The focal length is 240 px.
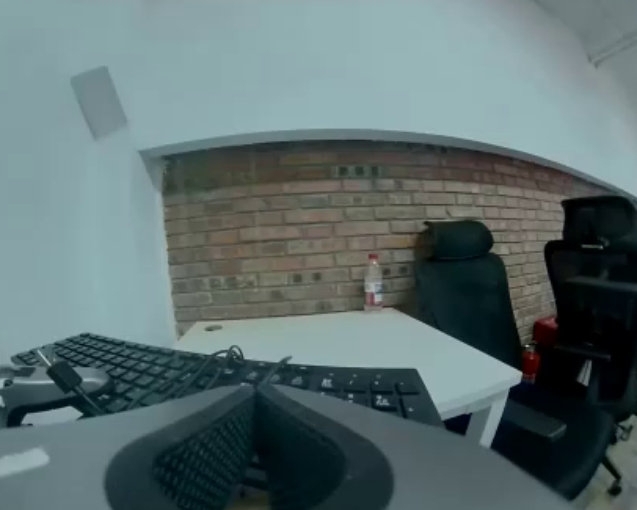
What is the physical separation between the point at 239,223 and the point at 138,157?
49.6 centimetres

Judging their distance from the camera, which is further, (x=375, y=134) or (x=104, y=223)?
(x=375, y=134)

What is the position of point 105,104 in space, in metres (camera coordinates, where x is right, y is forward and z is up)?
(-0.720, 0.565, 0.578)

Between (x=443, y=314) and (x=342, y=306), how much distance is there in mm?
407

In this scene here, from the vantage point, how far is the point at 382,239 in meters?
1.083

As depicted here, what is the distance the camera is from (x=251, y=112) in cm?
79.2

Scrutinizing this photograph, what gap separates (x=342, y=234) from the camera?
1.047 m

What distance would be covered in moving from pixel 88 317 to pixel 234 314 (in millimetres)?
582

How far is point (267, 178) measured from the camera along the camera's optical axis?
986mm

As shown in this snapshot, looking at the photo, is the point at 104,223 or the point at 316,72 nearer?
the point at 104,223

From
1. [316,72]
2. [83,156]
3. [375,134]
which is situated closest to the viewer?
[83,156]

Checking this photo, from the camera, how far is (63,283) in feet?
1.519

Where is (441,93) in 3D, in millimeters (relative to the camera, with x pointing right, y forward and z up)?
(576, 952, 713)

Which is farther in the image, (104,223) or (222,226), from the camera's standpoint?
(222,226)

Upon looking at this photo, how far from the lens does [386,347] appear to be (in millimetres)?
674

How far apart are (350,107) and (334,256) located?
1.977 feet

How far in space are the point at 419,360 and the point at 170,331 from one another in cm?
95.0

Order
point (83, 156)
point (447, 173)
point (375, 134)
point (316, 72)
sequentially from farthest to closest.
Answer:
point (447, 173) > point (375, 134) > point (316, 72) > point (83, 156)

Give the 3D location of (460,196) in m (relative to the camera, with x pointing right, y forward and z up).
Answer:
(0.725, 1.170, 0.295)

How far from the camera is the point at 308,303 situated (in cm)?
101.6

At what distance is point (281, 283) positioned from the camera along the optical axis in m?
0.994

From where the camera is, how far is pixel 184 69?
2.253 ft

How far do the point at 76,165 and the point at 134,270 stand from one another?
44.9 centimetres
